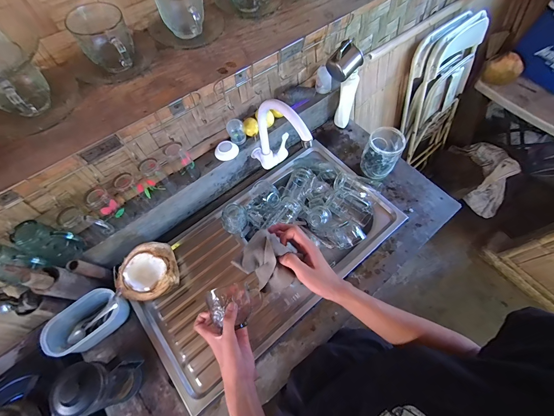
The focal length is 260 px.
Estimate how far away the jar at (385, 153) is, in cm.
79.3
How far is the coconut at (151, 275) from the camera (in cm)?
68.6
